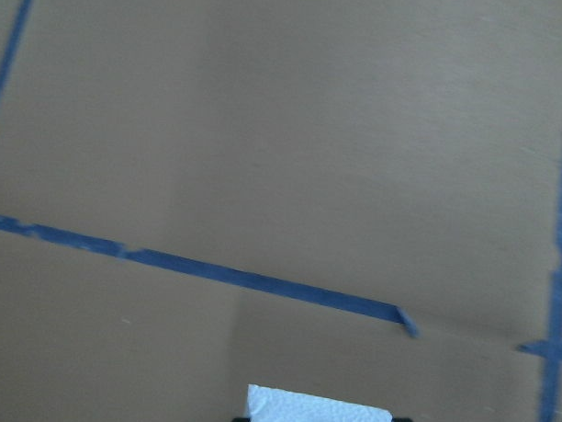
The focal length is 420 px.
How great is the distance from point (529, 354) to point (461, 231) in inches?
3.14

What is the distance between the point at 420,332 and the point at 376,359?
0.099 feet

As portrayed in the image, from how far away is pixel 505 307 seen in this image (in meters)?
0.250

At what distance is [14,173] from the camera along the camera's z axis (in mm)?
302

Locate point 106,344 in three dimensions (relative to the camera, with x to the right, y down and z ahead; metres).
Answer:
(-0.111, 0.085, 0.272)

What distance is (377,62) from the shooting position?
0.287 m

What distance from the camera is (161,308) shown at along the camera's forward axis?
273 mm

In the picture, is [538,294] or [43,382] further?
[43,382]

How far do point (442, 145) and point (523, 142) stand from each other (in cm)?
5.0

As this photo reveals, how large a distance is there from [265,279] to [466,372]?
0.426 feet

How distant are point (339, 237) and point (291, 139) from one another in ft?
0.240

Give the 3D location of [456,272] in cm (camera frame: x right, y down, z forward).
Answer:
(10.7, 3.7, 25.7)

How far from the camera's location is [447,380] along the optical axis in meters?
0.247

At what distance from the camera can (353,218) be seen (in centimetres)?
27.0

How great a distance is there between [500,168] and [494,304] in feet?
0.277

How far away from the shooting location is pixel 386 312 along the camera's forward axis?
25.7 centimetres

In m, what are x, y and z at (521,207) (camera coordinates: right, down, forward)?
(0.148, -0.002, 0.260)

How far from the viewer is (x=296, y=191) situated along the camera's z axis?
277mm

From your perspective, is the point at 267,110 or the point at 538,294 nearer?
the point at 538,294

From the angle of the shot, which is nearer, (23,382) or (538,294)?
(538,294)

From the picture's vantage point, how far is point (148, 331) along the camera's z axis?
271 millimetres
